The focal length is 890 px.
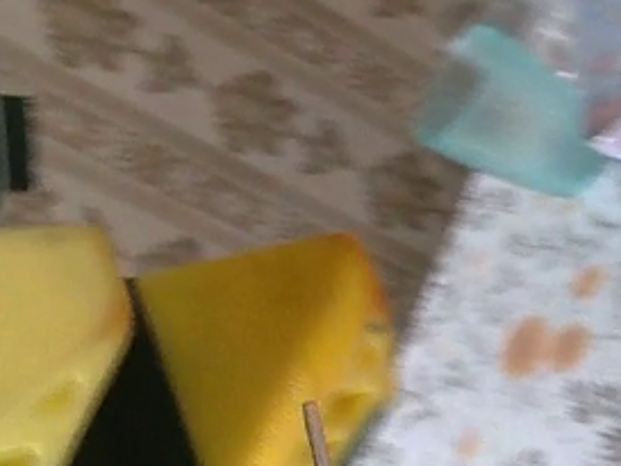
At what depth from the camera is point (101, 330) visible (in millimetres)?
102

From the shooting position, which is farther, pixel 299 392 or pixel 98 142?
pixel 98 142

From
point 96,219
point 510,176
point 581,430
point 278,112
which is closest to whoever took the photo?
point 581,430

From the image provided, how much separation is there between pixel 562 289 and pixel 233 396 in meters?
0.37

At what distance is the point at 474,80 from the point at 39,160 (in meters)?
0.32

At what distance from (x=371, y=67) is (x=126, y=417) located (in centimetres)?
57.6

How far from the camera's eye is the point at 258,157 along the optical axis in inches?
27.40

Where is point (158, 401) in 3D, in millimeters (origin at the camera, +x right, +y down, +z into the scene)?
(-30, 34, 178)

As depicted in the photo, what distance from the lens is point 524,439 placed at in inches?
18.50

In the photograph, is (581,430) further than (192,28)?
No

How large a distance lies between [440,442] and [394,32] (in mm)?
350

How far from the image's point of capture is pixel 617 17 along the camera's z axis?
42.8 cm

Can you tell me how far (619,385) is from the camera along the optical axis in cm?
42.2

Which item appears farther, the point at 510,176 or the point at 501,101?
the point at 510,176

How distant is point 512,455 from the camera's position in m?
0.47

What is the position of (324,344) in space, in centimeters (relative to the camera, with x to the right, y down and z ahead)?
(0.2, 1.9, 14.7)

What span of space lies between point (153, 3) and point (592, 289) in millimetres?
387

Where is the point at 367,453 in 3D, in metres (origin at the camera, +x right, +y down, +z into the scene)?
(0.041, 0.157, 0.625)

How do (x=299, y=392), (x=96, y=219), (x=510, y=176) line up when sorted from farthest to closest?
1. (x=96, y=219)
2. (x=510, y=176)
3. (x=299, y=392)

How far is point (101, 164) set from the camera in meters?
0.66

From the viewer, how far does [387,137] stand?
28.79 inches

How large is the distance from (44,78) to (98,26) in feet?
0.18

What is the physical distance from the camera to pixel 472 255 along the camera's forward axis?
613 millimetres
